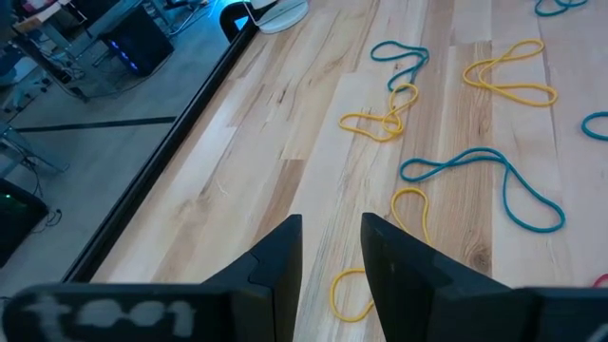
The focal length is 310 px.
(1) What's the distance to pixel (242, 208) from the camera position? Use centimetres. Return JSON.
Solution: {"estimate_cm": 33.6}
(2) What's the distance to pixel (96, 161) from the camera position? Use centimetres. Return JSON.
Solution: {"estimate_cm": 236.7}
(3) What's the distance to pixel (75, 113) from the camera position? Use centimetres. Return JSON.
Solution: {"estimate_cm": 315.8}
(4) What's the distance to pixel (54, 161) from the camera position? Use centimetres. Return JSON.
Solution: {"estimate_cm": 249.2}
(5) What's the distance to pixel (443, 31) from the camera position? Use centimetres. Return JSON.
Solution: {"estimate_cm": 39.0}
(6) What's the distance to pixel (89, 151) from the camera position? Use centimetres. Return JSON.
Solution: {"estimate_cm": 250.3}
